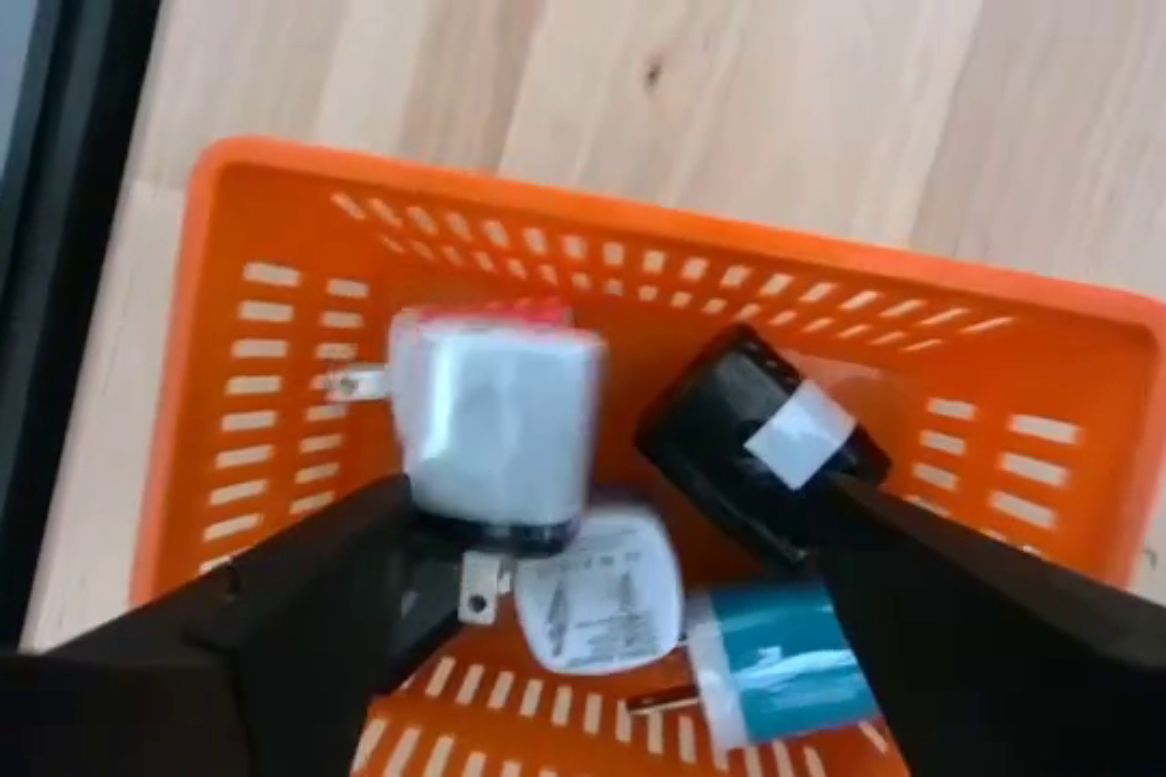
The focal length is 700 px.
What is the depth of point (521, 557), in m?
0.10
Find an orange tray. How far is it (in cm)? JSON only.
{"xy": [245, 324], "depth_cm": 12.3}
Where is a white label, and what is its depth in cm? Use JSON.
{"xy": [808, 434], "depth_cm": 12.2}
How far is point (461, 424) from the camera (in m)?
0.10
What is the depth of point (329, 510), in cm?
8.9
